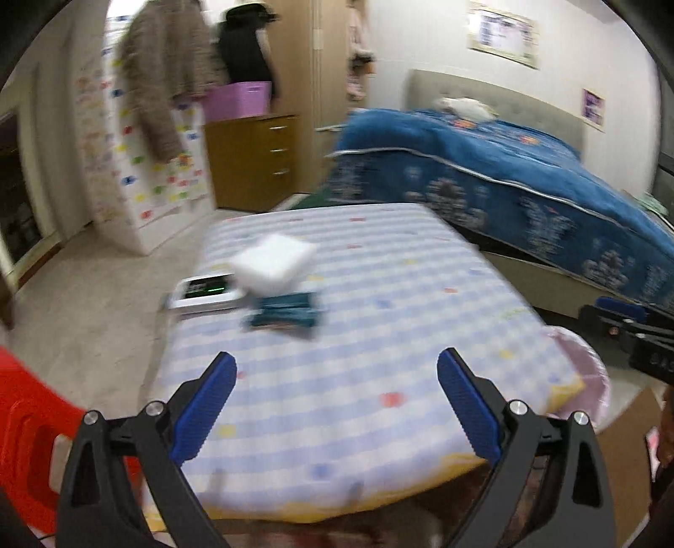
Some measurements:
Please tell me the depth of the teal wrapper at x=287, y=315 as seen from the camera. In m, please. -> Roughly 0.255 m.
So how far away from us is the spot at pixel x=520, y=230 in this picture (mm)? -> Roughly 561 mm.
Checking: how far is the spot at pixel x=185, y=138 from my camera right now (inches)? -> Roughly 46.1 in.
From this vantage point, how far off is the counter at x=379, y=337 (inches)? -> Roughly 10.2 in.
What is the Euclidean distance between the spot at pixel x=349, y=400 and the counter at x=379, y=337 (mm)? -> Roughly 77 mm.
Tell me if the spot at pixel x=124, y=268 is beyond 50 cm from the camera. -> Yep.
